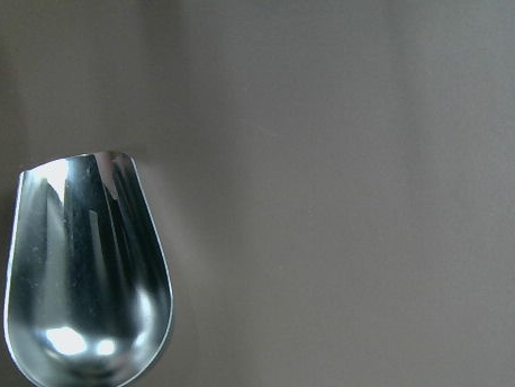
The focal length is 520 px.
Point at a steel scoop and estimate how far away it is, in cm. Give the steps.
Position in the image: (87, 294)
Opposite edges: (7, 345), (163, 345)
Apparent span = 163 - 7 = 156 px
Actual span ≈ 8.6 cm
Distance from the camera = focal length × actual span / apparent span = 520 × 8.6 / 156 = 28.7 cm
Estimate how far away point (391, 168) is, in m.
0.33
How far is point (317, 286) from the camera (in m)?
0.34
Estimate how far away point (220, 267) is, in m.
0.34
